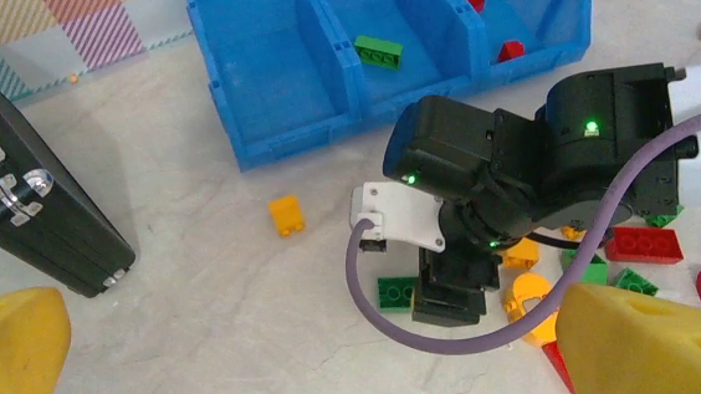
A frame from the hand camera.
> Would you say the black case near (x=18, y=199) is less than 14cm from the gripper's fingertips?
nope
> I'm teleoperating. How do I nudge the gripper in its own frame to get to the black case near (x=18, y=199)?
21.5cm to the left, then 13.3cm down, then 23.2cm forward
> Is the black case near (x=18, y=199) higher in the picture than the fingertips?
yep
